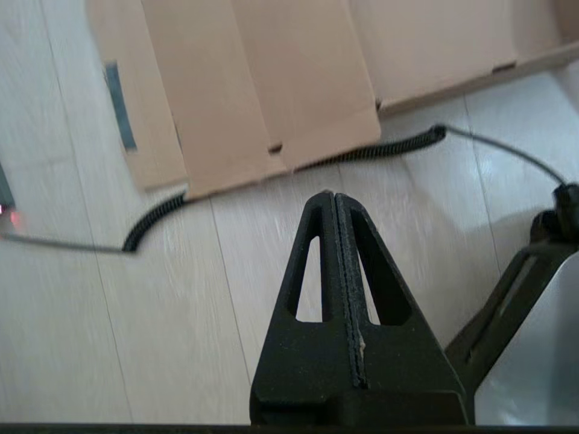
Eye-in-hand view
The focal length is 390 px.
1. In terms of depth, which comes first from the camera: the spot at pixel (x=555, y=349) or the shoebox at (x=432, y=55)?
the spot at pixel (x=555, y=349)
2. Under 100 centimetres from the camera, the spot at pixel (x=41, y=260)?
yes
3. Where along the depth axis is the spot at pixel (x=435, y=83), counting from the camera? Roughly is fine.
59 centimetres
